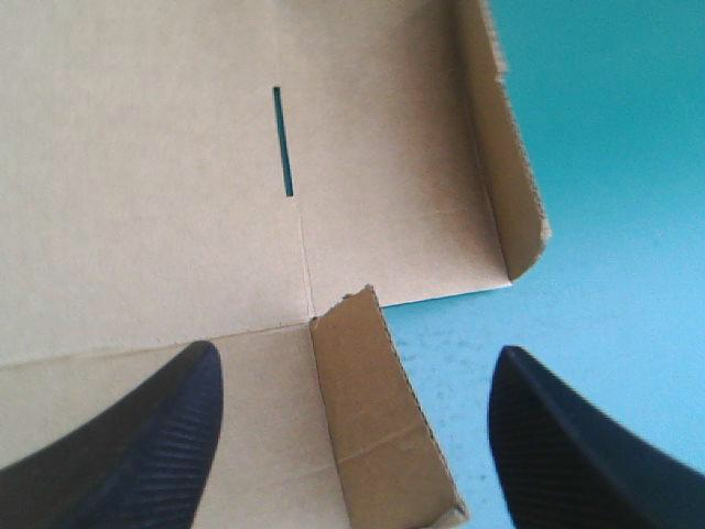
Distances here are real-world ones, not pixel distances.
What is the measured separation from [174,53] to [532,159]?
0.202 metres

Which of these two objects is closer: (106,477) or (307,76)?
(106,477)

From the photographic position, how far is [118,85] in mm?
266

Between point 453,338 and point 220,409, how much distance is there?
0.572 feet

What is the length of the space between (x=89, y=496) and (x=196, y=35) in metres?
0.261

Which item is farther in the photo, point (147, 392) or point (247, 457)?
point (247, 457)

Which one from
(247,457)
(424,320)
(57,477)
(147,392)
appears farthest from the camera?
(424,320)

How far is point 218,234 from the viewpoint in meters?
0.259

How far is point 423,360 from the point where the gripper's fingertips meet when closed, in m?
0.152

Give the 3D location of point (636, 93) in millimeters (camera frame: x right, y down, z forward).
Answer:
(179, -92, 345)

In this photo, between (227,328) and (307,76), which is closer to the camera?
(227,328)

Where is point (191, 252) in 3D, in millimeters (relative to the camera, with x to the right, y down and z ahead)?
(-74, 7, 254)

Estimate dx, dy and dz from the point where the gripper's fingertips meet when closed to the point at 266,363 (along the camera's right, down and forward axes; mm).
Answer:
(-40, 25, 128)

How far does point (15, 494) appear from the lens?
6.4 cm

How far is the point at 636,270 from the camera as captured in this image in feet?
1.016

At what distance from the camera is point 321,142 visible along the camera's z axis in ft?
0.935

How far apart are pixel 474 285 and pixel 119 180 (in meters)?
0.182

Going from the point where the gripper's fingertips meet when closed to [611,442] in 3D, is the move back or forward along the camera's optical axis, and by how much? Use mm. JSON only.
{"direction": "back", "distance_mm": 41}

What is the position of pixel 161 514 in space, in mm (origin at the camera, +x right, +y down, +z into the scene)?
(-30, 44, 88)

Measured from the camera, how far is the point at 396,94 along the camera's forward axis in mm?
304

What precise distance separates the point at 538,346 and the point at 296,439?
13.2 cm

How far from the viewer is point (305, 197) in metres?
0.275

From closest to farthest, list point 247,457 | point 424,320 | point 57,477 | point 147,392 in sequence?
point 57,477 < point 147,392 < point 247,457 < point 424,320

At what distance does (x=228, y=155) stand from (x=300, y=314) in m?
0.086

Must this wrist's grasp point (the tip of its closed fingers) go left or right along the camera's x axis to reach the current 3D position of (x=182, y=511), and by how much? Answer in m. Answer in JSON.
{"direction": "left", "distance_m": 0.032}

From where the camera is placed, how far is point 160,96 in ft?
0.885

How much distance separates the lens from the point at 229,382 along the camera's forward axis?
0.244m
